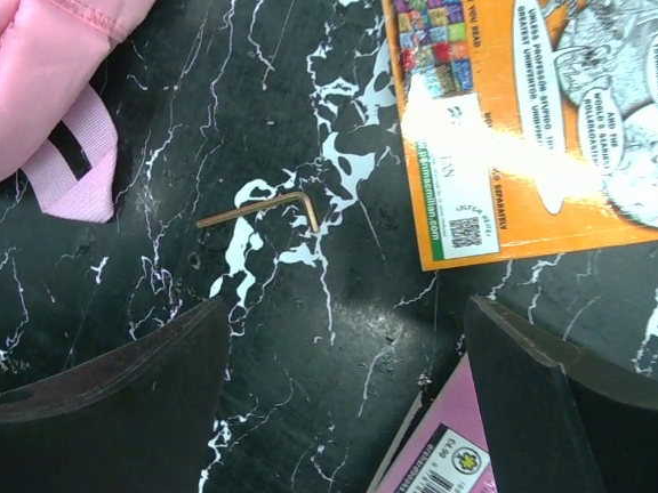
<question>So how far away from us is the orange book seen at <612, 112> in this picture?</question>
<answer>0.189 meters</answer>
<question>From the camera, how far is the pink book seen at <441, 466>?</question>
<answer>0.191 meters</answer>
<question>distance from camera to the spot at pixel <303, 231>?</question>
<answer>0.247 meters</answer>
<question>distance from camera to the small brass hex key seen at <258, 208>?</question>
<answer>0.247 meters</answer>
